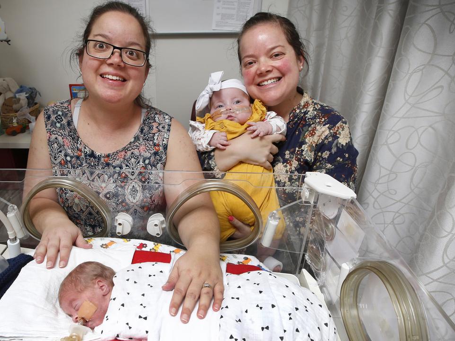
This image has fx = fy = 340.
What would the black framed eyeglasses measure tip to tip? 122 millimetres
From the camera, how far is the black framed eyeglasses? 648 millimetres
